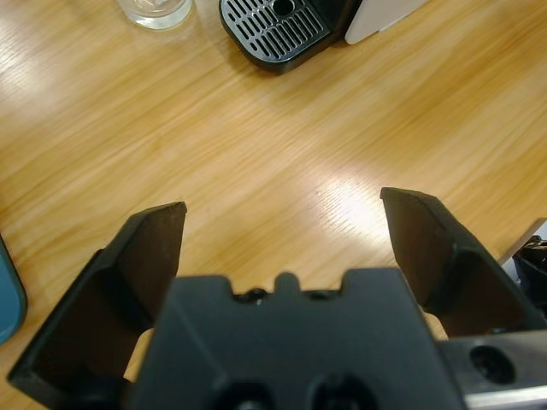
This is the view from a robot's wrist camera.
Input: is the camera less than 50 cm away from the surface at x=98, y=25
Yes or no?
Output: yes
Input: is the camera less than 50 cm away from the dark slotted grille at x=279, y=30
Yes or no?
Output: yes
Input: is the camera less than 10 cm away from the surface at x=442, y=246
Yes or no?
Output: yes
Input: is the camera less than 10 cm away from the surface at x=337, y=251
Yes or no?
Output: no
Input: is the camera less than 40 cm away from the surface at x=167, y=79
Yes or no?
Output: yes
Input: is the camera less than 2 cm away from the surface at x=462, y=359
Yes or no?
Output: no
